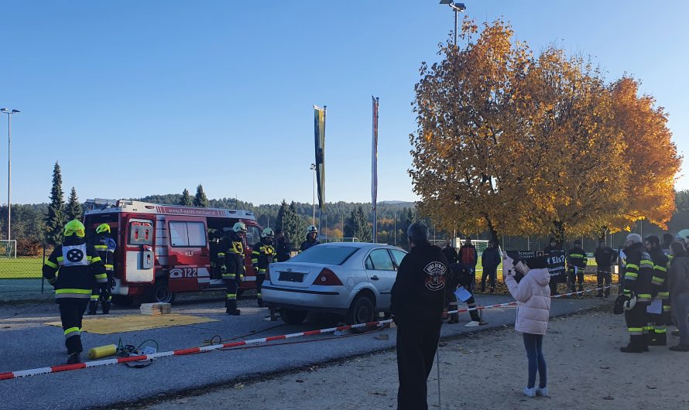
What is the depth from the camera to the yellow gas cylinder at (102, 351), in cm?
751.6
